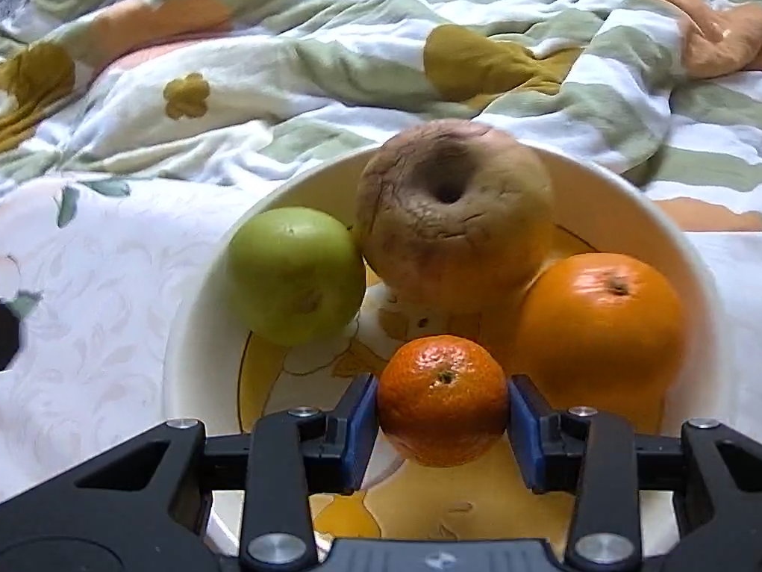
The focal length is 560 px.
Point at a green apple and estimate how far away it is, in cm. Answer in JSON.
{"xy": [295, 266], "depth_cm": 18.5}
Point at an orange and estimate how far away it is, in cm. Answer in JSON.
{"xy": [440, 390], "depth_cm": 12.6}
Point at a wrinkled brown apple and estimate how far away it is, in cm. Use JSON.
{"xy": [453, 201], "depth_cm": 18.5}
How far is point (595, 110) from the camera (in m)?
0.474
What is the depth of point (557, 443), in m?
0.100
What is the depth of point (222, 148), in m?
0.585
